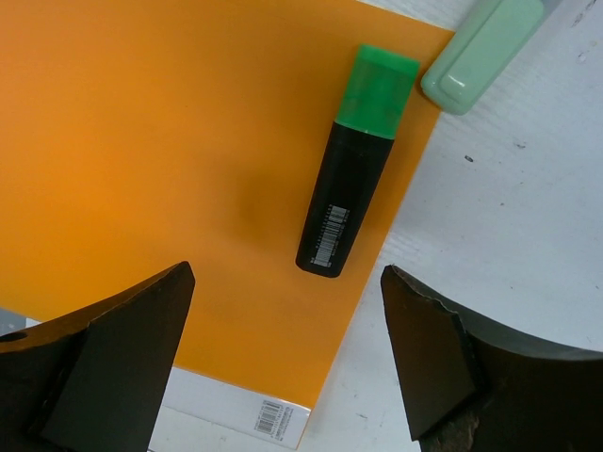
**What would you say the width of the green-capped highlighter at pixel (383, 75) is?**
roughly 0.026 meters

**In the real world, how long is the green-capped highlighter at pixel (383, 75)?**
roughly 0.103 meters

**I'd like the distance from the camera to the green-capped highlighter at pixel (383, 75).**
roughly 0.146 meters

